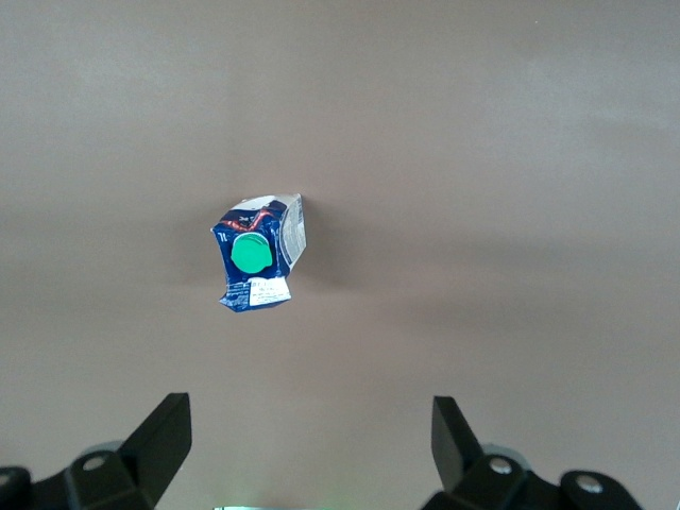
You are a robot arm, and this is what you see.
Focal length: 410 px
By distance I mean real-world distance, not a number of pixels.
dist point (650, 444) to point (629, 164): 0.44 meters
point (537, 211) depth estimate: 0.53 meters
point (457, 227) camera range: 0.53 meters
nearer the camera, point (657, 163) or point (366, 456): Point (657, 163)
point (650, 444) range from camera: 0.63 meters
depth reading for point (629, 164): 0.52 meters
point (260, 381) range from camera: 0.59 meters
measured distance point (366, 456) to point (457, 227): 0.37 meters
